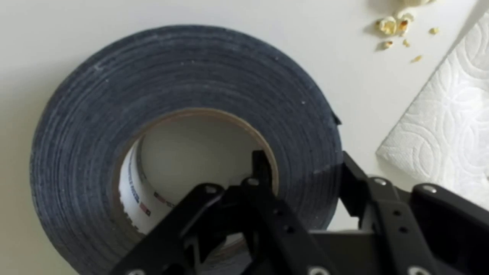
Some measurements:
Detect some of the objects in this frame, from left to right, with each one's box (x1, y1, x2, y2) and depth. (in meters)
white paper towel: [377, 11, 489, 209]; 0.200 m
popcorn piece: [377, 16, 397, 36]; 0.175 m
popcorn piece: [398, 13, 414, 37]; 0.175 m

